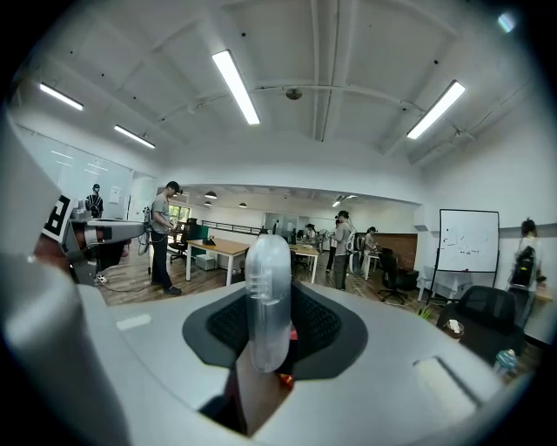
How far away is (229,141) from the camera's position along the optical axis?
3.096 meters

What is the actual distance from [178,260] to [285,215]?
12.962 ft

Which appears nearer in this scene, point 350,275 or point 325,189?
point 325,189

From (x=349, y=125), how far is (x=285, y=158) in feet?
5.106

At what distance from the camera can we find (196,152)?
3.294 metres

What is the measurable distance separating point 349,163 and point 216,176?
3.203 meters

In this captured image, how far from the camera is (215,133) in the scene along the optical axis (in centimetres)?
310.5

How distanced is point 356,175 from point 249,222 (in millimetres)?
4246

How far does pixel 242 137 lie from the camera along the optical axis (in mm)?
3033

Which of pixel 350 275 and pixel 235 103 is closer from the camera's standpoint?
pixel 235 103

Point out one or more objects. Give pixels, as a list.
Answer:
- calculator (267, 287)

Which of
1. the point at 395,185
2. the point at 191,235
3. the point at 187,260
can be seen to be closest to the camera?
the point at 187,260

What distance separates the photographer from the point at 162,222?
1.477m

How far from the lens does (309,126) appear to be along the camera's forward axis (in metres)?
2.532

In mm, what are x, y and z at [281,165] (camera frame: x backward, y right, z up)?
(-2824, 53, 1194)

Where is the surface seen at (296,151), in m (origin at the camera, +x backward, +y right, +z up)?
(-2.785, 0.390, 1.549)

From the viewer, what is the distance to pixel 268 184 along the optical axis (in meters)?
2.850

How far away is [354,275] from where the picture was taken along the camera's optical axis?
327.6 centimetres
